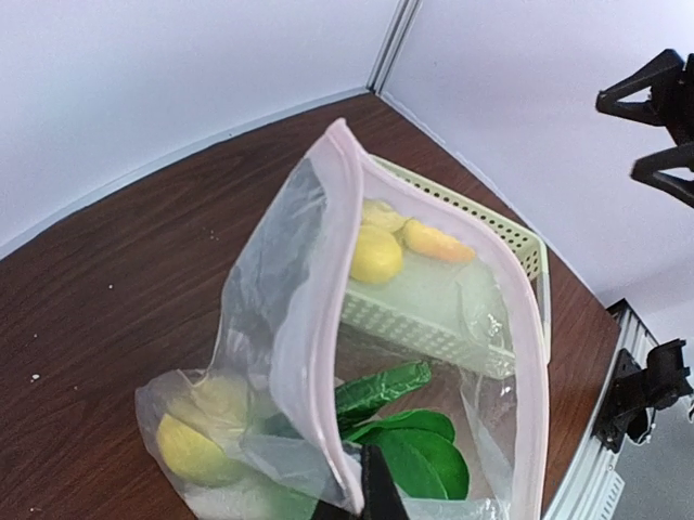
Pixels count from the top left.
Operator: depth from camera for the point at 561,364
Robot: Roughly 48.5 centimetres from the viewpoint.
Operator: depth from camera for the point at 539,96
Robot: Roughly 53.6 centimetres from the viewpoint.
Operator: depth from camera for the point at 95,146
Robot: Roughly 37.3 centimetres from the viewpoint.
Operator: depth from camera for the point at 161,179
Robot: Roughly 44.9 centimetres from the viewpoint.
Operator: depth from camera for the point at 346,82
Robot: Roughly 67.9 centimetres from the viewpoint.
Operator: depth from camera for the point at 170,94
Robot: Roughly 41.0 centimetres from the viewpoint.
